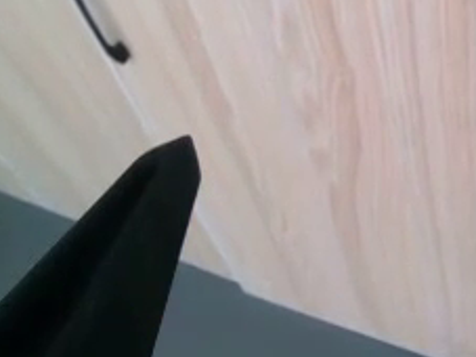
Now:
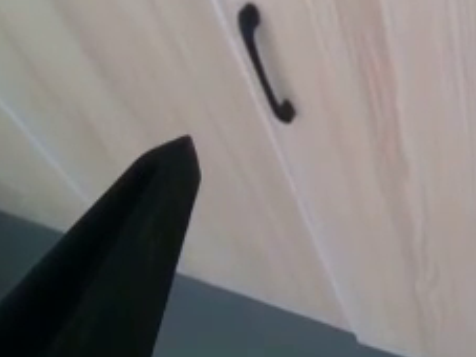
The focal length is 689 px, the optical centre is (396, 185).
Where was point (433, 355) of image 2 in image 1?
[306, 304]
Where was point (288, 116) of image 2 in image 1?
[122, 57]
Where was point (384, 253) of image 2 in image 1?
[237, 195]
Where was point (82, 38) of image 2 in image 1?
out of view
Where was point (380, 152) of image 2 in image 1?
[204, 92]
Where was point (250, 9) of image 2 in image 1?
out of view
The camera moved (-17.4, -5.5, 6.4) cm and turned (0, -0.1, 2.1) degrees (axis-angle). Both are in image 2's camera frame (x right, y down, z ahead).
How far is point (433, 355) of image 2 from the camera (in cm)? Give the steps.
Match in image 1: (306, 304)
Lens distortion: small
Corrected for the turn = (306, 304) rotated by (0, 0.1, -2.1) degrees = (312, 307)
Shift in x = 312 - 433 = -121 px
Pixels from centre = 312 - 396 = -84 px
Depth = (focal length * move right - pixels from centre * move ahead) / shift = (689 * (-17.4) - (-84) * 6.4) / (-121) = (-11988.6 - (-537.6)) / (-121) = -11451 / (-121) = 94.6 cm
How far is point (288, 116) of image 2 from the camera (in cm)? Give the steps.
Match in image 1: (122, 57)
Lens distortion: small
Corrected for the turn = (122, 57) rotated by (0, 0.1, -2.1) degrees = (119, 67)
Shift in x = 119 - 288 = -169 px
Pixels from centre = 119 - 396 = -277 px
Depth = (focal length * move right - pixels from centre * move ahead) / shift = (689 * (-17.4) - (-277) * 6.4) / (-169) = (-11988.6 - (-1772.8)) / (-169) = -10215.8 / (-169) = 60.4 cm
